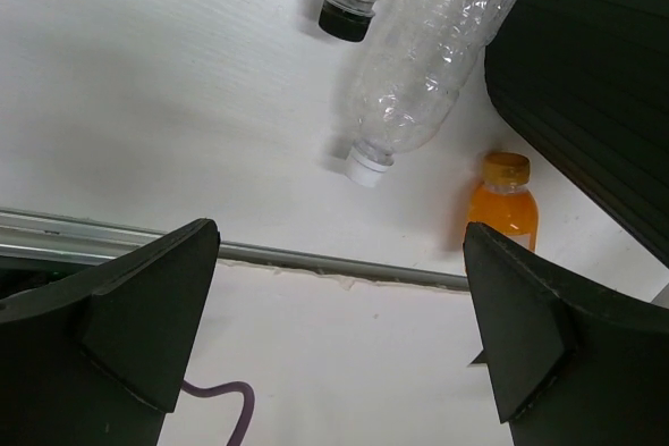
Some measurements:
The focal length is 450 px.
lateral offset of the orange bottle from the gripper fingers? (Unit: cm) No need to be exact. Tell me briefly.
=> 13 cm right to line up with the orange bottle.
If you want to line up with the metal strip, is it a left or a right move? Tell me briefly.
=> Left, as far as I can tell.
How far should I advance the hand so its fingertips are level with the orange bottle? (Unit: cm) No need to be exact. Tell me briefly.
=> About 15 cm along the axis.
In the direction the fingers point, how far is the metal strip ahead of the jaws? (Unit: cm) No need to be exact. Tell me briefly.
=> Looks like 8 cm.
